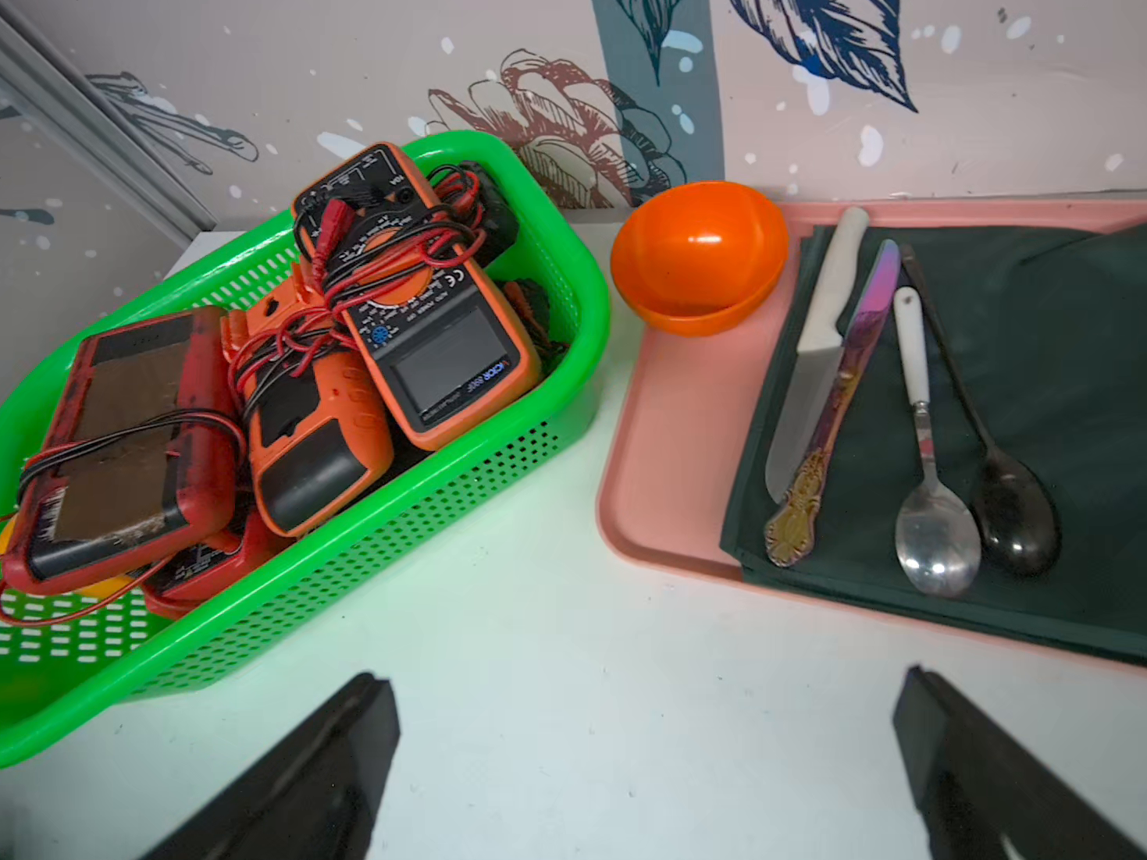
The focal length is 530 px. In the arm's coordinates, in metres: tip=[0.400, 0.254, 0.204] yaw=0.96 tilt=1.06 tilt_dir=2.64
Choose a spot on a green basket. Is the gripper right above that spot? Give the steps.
Green basket: pixel (31, 678)
Going straight down, the gripper lands at: (719, 745)
Offset right in the picture ≈ -0.345 m
Offset up in the picture ≈ 0.024 m
Picture right, in the arm's axes = (cos(yaw), sin(yaw)) = (cos(0.96), sin(0.96)) = (0.574, 0.819)
Picture up, in the arm's axes = (-sin(yaw), cos(yaw)) = (-0.819, 0.574)
Move = offset right × picture right + offset up × picture up = -0.345 × (0.574, 0.819) + 0.024 × (-0.819, 0.574) = (-0.218, -0.269) m
Goal = tip + move = (0.400, 0.254) + (-0.218, -0.269) = (0.182, -0.015) m
Length of the move = √((-0.218)² + (-0.269)²) = 0.346 m
Lined up (within 0.02 m)? 0.346 ≥ 0.02, so no
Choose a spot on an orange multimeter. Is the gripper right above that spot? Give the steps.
Orange multimeter: pixel (437, 330)
Going straight down, the gripper lands at: (719, 745)
Offset right in the picture ≈ -0.134 m
Offset up in the picture ≈ 0.178 m
Picture right, in the arm's axes = (cos(yaw), sin(yaw)) = (cos(0.96), sin(0.96)) = (0.574, 0.819)
Picture up, in the arm's axes = (-sin(yaw), cos(yaw)) = (-0.819, 0.574)
Move = offset right × picture right + offset up × picture up = -0.134 × (0.574, 0.819) + 0.178 × (-0.819, 0.574) = (-0.223, -0.008) m
Goal = tip + move = (0.400, 0.254) + (-0.223, -0.008) = (0.177, 0.246) m
Length of the move = √((-0.223)² + (-0.008)²) = 0.223 m
Lined up (within 0.02 m)? 0.223 ≥ 0.02, so no
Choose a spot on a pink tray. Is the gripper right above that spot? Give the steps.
Pink tray: pixel (682, 431)
Going straight down, the gripper lands at: (719, 745)
Offset right in the picture ≈ -0.012 m
Offset up in the picture ≈ 0.158 m
Picture right, in the arm's axes = (cos(yaw), sin(yaw)) = (cos(0.96), sin(0.96)) = (0.574, 0.819)
Picture up, in the arm's axes = (-sin(yaw), cos(yaw)) = (-0.819, 0.574)
Move = offset right × picture right + offset up × picture up = -0.012 × (0.574, 0.819) + 0.158 × (-0.819, 0.574) = (-0.136, 0.081) m
Goal = tip + move = (0.400, 0.254) + (-0.136, 0.081) = (0.264, 0.335) m
Length of the move = √((-0.136)² + 0.081²) = 0.158 m
Lined up (within 0.02 m)? 0.158 ≥ 0.02, so no
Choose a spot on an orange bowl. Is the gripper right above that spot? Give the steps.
Orange bowl: pixel (703, 242)
Going straight down, the gripper lands at: (719, 745)
Offset right in the picture ≈ 0.012 m, after correcting for the viewing angle (in raw pixels, the point is left of the landing spot)
Offset up in the picture ≈ 0.281 m
Picture right, in the arm's axes = (cos(yaw), sin(yaw)) = (cos(0.96), sin(0.96)) = (0.574, 0.819)
Picture up, in the arm's axes = (-sin(yaw), cos(yaw)) = (-0.819, 0.574)
Move = offset right × picture right + offset up × picture up = 0.012 × (0.574, 0.819) + 0.281 × (-0.819, 0.574) = (-0.223, 0.171) m
Goal = tip + move = (0.400, 0.254) + (-0.223, 0.171) = (0.177, 0.425) m
Length of the move = √((-0.223)² + 0.171²) = 0.281 m
Lined up (within 0.02 m)? 0.281 ≥ 0.02, so no
